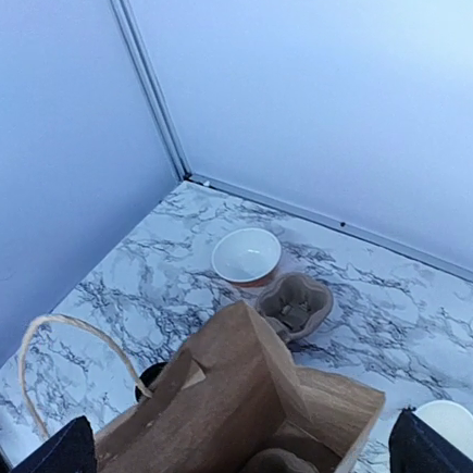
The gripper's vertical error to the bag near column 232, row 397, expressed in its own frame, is 6.6 inches down.
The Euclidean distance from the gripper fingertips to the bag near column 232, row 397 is 9.4 inches.
